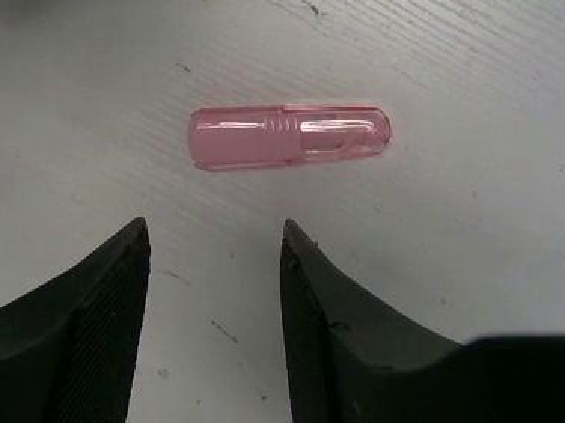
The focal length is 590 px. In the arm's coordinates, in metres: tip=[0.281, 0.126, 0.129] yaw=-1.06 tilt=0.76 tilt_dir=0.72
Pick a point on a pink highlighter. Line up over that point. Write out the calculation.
Pink highlighter: at (229, 139)
Spot straight below the gripper: (274, 167)
Offset right in the picture ≈ -0.020 m
Offset up in the picture ≈ 0.012 m
Picture right, in the arm's axes = (cos(yaw), sin(yaw)) = (cos(-1.06), sin(-1.06)) = (0.489, -0.872)
Picture up, in the arm's axes = (-sin(yaw), cos(yaw)) = (0.872, 0.489)
Move = offset right * picture right + offset up * picture up = -0.020 * (0.489, -0.872) + 0.012 * (0.872, 0.489) = (0.001, 0.023) m
Goal = tip + move = (0.281, 0.126) + (0.001, 0.023) = (0.282, 0.149) m
Length of the move = sqrt(0.001^2 + 0.023^2) = 0.023 m
Lined up before moving (within 0.02 m)? 0.023 >= 0.02, so no
